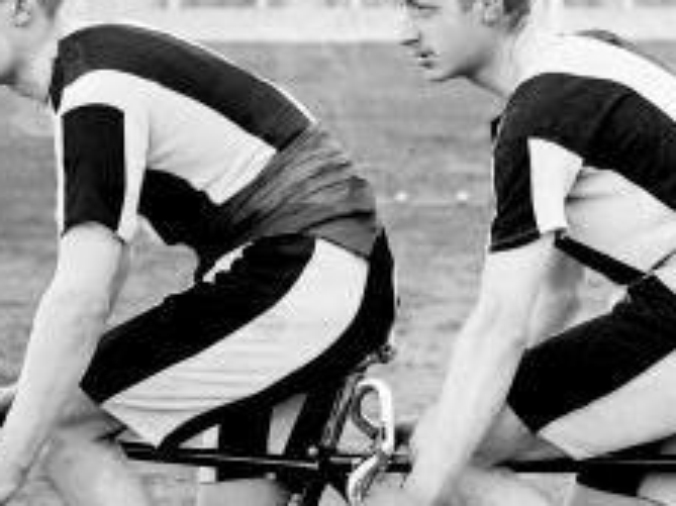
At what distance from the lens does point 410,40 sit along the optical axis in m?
3.76

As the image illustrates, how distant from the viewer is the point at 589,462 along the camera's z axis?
3776 mm

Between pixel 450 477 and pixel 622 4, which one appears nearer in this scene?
pixel 450 477

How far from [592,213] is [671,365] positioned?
9.9 inches

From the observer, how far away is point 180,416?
3.73m

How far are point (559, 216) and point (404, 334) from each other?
1070 cm

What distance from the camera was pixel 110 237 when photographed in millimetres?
3580

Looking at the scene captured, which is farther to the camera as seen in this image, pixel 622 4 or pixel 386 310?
pixel 622 4

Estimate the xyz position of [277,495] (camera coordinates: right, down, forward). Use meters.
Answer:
(-0.09, 0.37, 3.83)

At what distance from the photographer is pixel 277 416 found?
3.80 m

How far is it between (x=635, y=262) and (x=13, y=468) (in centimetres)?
96

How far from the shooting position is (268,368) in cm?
374

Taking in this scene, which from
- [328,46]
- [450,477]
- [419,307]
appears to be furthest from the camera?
[328,46]

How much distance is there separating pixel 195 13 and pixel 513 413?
29179 millimetres

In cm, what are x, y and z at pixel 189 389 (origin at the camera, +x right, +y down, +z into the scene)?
(-22, 20, 372)

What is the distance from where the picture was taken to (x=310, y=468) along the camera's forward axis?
3.74 meters

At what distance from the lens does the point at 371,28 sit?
34.0 metres

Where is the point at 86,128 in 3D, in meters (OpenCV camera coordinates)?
(-0.36, -0.18, 3.59)

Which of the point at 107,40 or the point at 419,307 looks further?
the point at 419,307

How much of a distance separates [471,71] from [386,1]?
30.3m

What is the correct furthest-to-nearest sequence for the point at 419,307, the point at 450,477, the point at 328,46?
the point at 328,46
the point at 419,307
the point at 450,477

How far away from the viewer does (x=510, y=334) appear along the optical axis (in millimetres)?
3583

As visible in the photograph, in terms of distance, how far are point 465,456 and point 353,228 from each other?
1.31 ft
